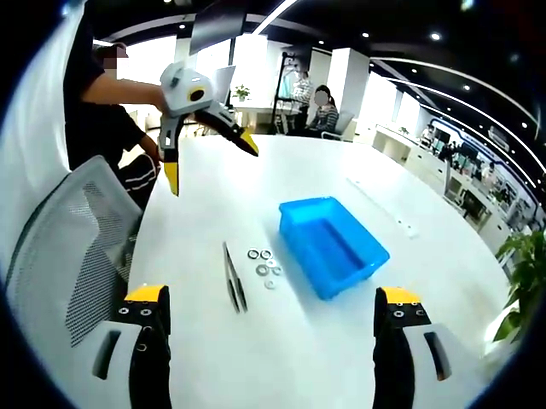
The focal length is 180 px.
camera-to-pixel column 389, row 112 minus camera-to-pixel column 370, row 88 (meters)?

Pixel column 389, row 112 is farther by 0.575 m.

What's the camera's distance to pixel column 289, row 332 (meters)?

Maybe 0.179 m.

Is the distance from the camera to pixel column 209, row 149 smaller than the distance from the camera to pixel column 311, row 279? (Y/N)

N

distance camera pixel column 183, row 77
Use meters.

Looks like 0.180 m.

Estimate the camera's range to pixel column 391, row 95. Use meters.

3.952 m.

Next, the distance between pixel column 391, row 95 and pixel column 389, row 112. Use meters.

The distance is about 0.609 m.

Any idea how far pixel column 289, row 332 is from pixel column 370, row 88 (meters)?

My estimate is 5.676 m.

